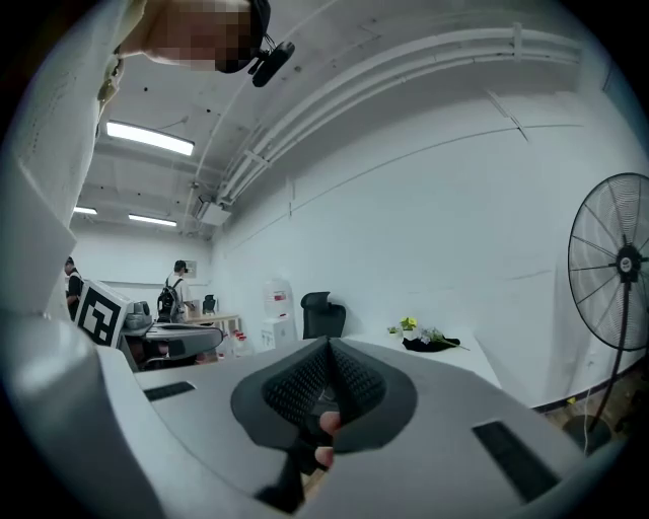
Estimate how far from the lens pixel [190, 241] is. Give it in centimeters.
409.7
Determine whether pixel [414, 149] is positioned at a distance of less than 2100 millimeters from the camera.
Yes
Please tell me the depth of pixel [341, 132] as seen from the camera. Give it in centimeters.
162.7
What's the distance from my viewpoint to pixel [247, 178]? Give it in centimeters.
205.0
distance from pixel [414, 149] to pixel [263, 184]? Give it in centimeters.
256.6
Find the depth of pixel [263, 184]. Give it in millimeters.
2658
